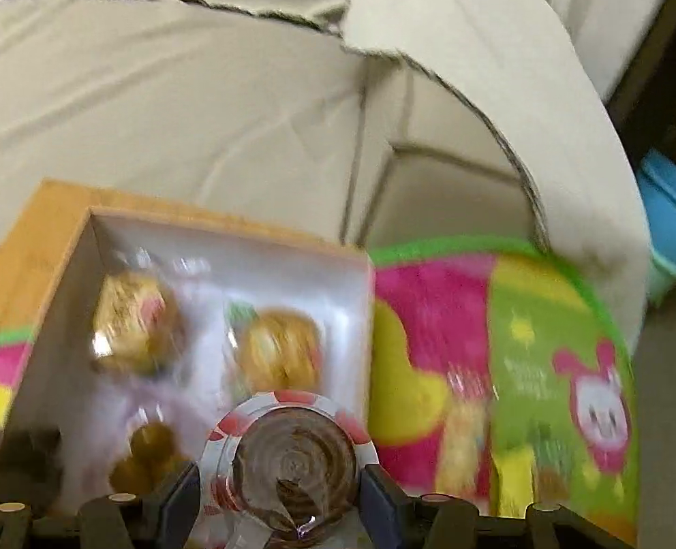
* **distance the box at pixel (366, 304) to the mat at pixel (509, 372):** 14.7 cm.
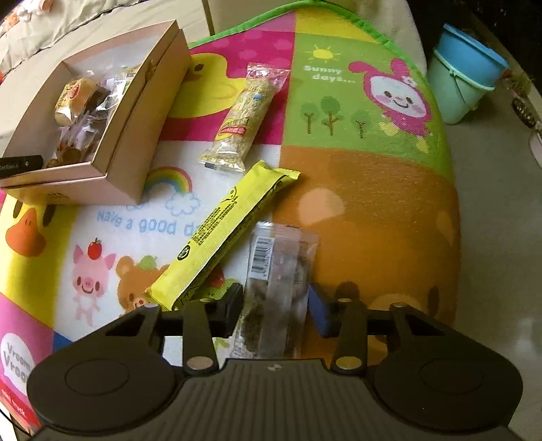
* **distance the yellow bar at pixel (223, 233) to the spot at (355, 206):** 9.7 cm.
